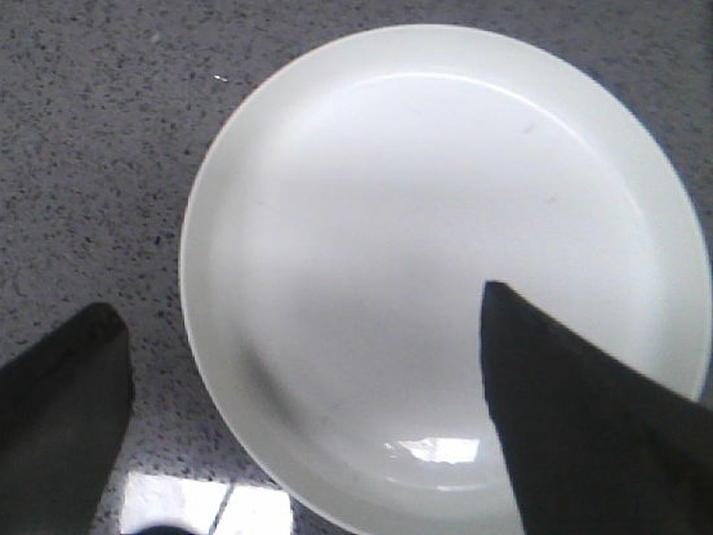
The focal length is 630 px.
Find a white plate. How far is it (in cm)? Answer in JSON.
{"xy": [417, 164], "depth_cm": 25.6}
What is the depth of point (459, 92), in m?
0.261
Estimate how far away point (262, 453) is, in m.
0.210
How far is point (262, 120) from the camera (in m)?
0.250
